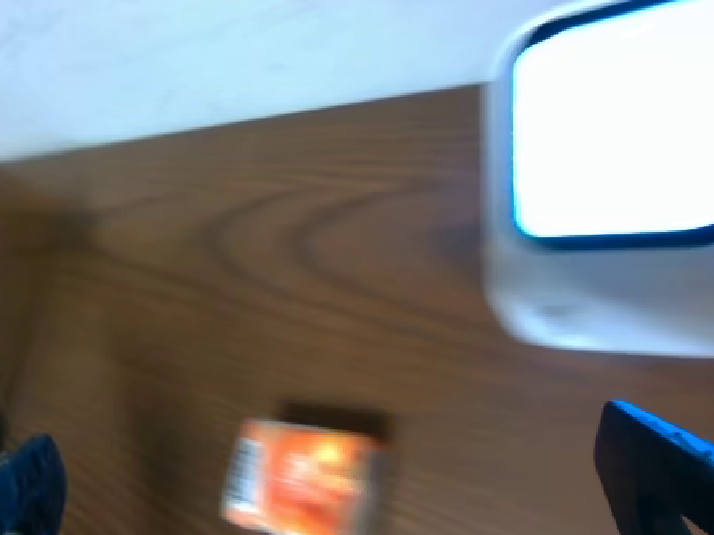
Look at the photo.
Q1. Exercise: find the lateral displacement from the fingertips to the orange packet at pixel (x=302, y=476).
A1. left 6 mm

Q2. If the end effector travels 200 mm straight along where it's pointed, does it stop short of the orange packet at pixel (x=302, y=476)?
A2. no

